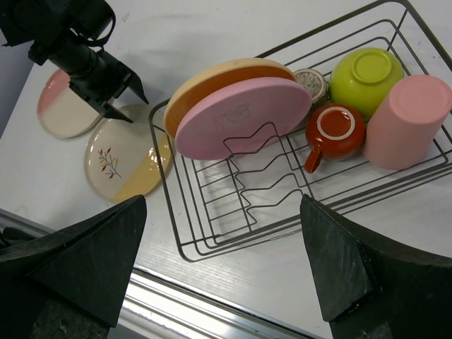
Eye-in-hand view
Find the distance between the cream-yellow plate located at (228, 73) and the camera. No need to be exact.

Relative to the camera, the cream-yellow plate located at (228, 73) sits at a depth of 0.31m.

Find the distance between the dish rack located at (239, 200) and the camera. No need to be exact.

Relative to the camera, the dish rack sits at a depth of 0.48m.

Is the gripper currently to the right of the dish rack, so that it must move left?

No.

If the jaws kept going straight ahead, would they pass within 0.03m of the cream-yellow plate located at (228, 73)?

No.

